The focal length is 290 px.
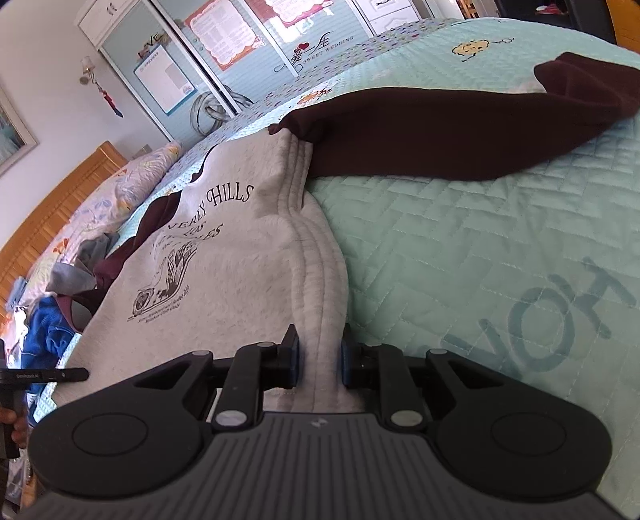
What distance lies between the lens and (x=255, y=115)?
101.8cm

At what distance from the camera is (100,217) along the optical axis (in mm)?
1115

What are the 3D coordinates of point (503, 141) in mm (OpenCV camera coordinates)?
(123, -81, 163)

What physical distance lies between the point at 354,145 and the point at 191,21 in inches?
103.80

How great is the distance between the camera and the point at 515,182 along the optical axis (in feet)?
0.519

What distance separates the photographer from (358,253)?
0.203m

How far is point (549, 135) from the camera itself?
0.139 m

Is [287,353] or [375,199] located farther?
[375,199]

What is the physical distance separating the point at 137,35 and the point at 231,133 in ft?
6.939

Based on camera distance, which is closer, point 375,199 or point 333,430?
point 333,430

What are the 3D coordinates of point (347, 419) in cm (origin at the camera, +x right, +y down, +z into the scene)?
(0.6, 3.5, 6.0)

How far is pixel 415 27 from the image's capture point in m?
0.846

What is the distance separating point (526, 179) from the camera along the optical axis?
0.153 meters

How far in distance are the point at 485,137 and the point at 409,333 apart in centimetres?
14.2

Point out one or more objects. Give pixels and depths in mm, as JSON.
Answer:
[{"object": "mint quilted bed", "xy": [460, 239], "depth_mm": 159}]

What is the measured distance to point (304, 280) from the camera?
14.5cm

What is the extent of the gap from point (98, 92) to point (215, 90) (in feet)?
3.642

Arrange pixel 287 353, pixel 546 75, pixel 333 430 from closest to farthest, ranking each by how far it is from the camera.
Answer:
1. pixel 333 430
2. pixel 287 353
3. pixel 546 75
